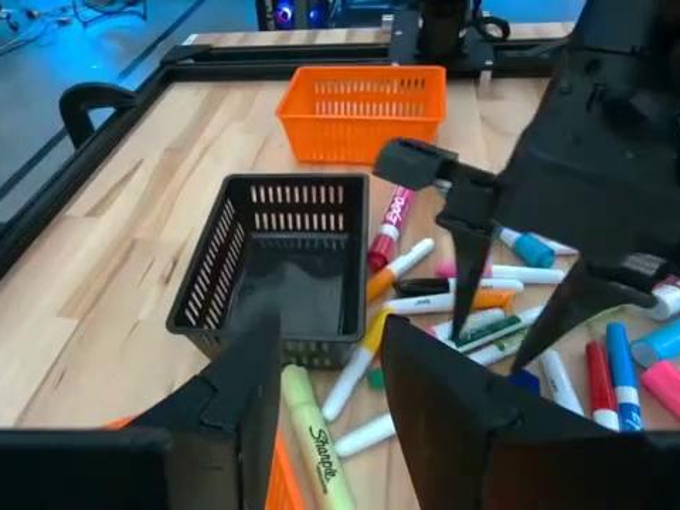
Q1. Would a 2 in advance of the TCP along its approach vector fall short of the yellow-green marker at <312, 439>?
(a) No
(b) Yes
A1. b

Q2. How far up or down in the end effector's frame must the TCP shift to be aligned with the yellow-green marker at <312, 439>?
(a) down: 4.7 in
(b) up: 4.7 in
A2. a

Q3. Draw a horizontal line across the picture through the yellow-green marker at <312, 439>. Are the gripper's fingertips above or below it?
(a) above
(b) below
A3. a

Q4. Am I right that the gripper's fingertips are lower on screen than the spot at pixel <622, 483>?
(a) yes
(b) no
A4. b

